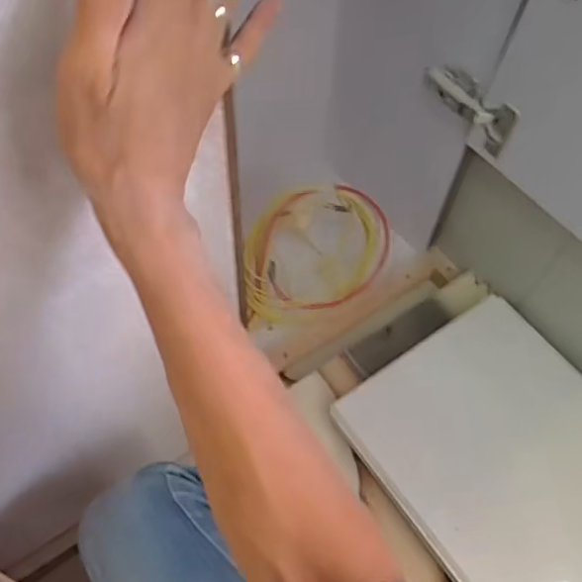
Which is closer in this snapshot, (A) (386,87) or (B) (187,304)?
(B) (187,304)

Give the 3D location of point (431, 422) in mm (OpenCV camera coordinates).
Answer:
(176, 165, 699)

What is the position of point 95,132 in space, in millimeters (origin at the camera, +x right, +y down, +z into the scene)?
(-86, -70, 245)

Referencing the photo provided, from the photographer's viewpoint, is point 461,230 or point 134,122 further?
point 461,230

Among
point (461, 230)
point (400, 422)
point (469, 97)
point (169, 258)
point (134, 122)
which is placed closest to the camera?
point (134, 122)

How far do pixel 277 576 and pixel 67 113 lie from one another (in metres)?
0.248

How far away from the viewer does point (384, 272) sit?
2.558 ft

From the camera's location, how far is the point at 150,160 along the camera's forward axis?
0.260 m

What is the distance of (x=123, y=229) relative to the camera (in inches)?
10.54

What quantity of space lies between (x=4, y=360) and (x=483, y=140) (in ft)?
1.664

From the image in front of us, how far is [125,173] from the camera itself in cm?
25.8

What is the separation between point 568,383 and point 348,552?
49.6 centimetres

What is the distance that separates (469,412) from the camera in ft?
2.302

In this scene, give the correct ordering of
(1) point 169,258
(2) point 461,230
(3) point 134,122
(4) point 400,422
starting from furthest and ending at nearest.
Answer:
(2) point 461,230 > (4) point 400,422 > (1) point 169,258 > (3) point 134,122

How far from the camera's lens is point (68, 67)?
23.0 cm

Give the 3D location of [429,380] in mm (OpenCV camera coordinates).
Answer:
(175, 114, 703)

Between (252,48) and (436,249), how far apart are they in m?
0.560

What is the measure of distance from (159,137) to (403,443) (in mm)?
538

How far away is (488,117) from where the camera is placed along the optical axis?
0.582 m

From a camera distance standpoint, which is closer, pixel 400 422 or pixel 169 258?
pixel 169 258

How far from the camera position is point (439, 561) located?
583mm

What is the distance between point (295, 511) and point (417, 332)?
466 mm

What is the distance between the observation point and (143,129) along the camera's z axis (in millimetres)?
250
